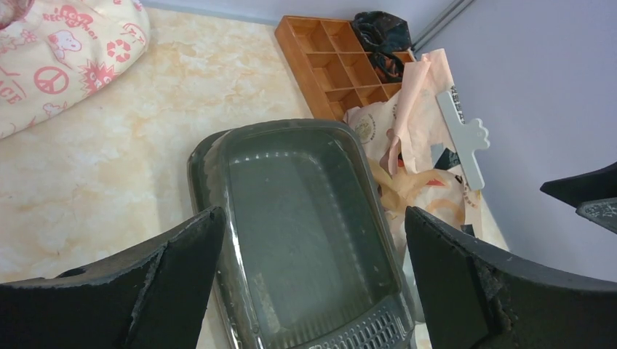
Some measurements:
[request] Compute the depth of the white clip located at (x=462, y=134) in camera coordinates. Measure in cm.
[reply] approx. 44.2 cm
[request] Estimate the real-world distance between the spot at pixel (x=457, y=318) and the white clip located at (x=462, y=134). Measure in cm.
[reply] approx. 39.7 cm
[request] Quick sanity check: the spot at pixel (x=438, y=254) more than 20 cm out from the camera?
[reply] no
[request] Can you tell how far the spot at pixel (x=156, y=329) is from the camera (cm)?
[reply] approx. 8.7 cm
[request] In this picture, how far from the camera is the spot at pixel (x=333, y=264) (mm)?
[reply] approx. 495 mm
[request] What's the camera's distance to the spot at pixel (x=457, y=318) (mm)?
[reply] approx. 95 mm
